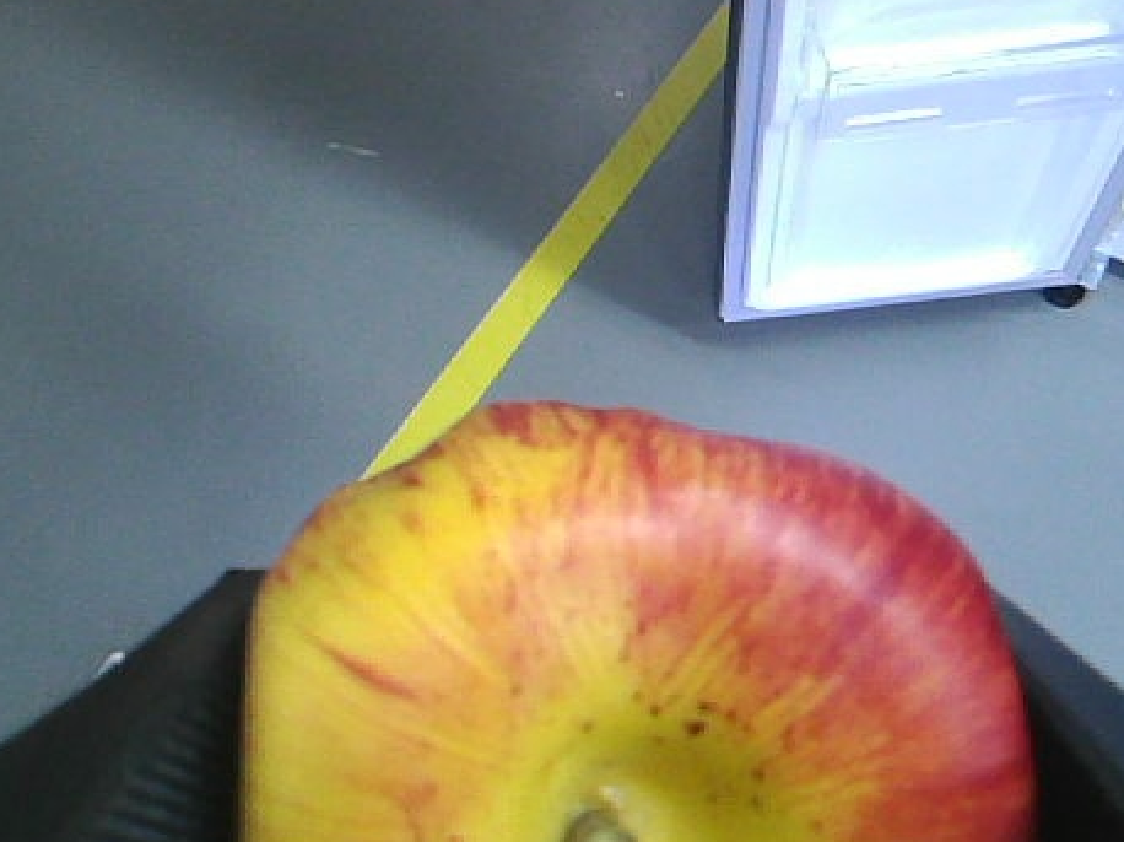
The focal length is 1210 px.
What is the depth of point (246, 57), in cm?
160.9
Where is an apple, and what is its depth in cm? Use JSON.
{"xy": [636, 700], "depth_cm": 9.5}
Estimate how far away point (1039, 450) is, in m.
1.264
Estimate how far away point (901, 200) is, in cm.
114.6
